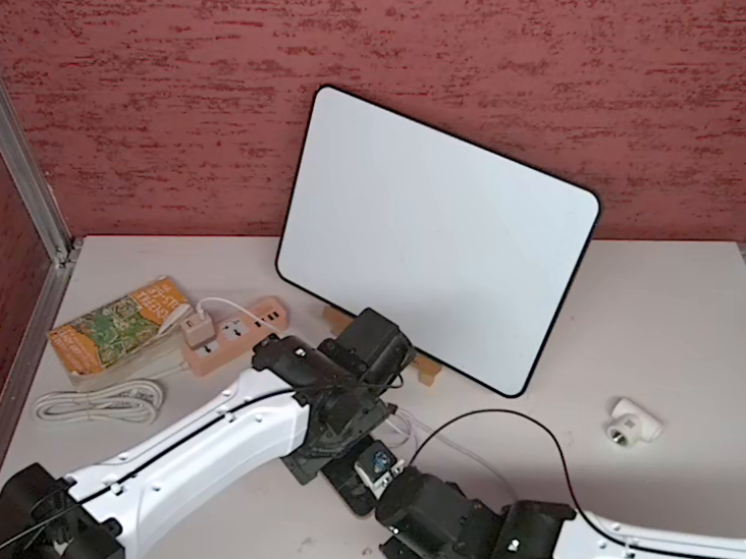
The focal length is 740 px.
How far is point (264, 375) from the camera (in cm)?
58.4
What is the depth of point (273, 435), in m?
0.553
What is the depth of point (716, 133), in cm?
110.8
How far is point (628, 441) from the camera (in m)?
0.973
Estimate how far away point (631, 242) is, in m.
1.251
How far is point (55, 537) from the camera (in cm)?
50.1
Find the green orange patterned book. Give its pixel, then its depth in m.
(140, 334), 1.076 m
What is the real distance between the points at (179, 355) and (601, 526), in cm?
69.4
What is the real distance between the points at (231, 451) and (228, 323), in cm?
57.5
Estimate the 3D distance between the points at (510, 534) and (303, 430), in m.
0.188
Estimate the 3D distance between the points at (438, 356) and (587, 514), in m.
0.467
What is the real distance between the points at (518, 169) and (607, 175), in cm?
34.3
